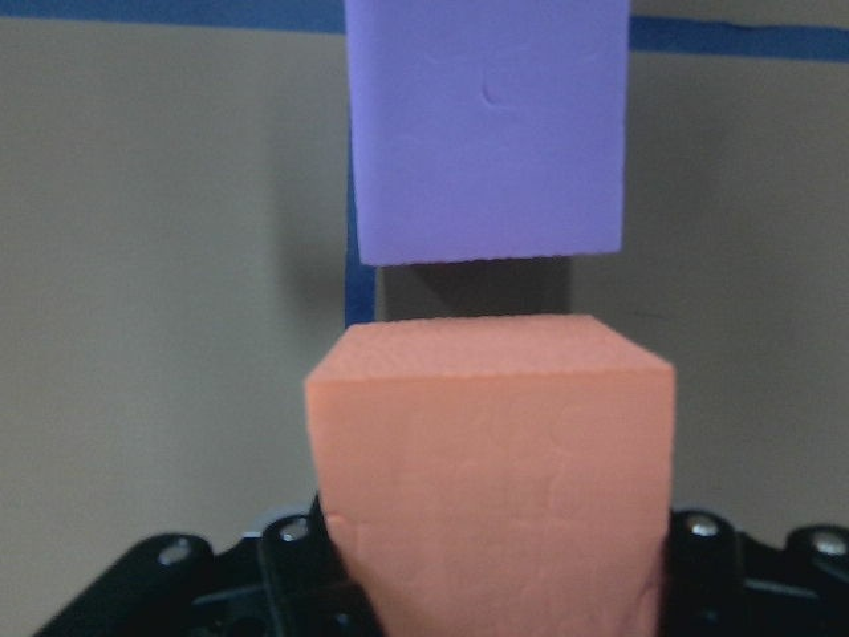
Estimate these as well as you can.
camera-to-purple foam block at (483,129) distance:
13.2 centimeters
